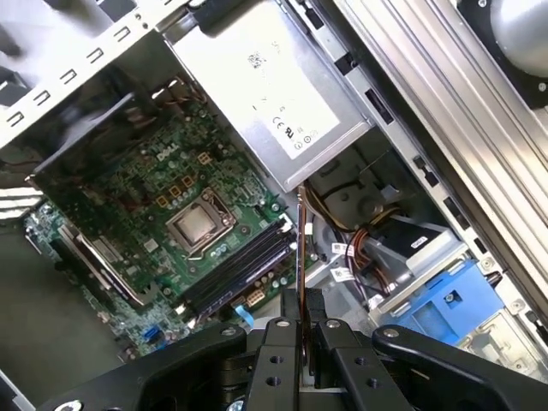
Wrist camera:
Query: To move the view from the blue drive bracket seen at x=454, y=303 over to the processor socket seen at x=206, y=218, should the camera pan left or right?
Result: left
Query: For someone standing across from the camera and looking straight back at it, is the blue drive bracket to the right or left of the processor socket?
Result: left
